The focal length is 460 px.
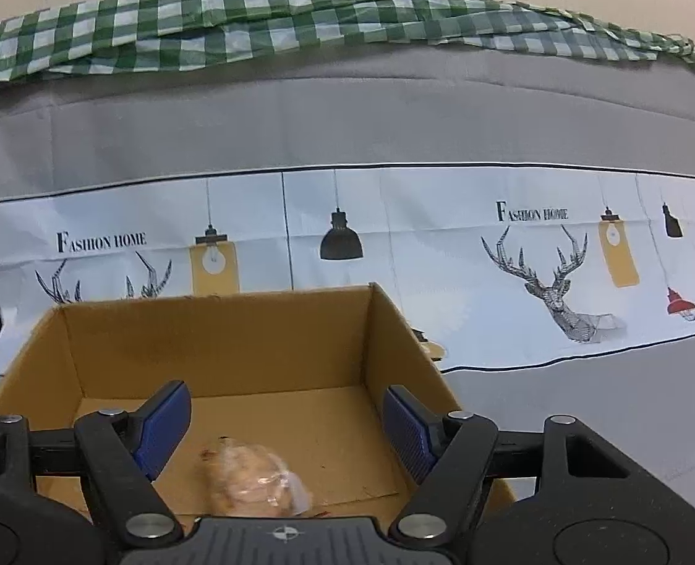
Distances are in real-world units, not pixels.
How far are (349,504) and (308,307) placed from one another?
15.8 cm

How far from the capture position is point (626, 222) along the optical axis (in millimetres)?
661

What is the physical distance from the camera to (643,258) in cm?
64.6

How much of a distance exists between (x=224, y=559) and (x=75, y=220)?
60.0 cm

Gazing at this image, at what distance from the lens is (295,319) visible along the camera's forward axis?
0.374 metres

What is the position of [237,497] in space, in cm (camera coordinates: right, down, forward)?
(-6.4, 13.1, 25.4)

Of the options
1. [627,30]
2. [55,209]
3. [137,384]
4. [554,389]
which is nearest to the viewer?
[137,384]

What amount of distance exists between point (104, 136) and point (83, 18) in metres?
0.186

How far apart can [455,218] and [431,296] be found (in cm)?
11.6

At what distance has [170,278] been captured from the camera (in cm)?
56.3

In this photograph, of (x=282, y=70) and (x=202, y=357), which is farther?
(x=282, y=70)

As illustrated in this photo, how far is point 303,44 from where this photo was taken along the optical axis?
54.5cm

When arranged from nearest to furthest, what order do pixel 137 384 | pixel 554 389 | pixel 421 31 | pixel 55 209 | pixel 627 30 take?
pixel 137 384
pixel 554 389
pixel 55 209
pixel 421 31
pixel 627 30

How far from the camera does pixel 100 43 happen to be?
1.567 ft

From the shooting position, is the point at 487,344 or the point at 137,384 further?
the point at 487,344

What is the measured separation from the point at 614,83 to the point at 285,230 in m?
0.635

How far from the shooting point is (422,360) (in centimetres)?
28.9

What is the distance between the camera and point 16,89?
18.47 inches

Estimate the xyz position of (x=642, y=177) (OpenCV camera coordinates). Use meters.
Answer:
(0.530, -0.183, 0.687)

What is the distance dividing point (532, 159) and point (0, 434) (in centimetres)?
70.9

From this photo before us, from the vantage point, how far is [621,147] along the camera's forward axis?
680mm

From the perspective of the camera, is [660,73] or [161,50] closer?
[161,50]

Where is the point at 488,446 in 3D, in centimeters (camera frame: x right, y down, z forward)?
(2.8, 3.1, 8.3)
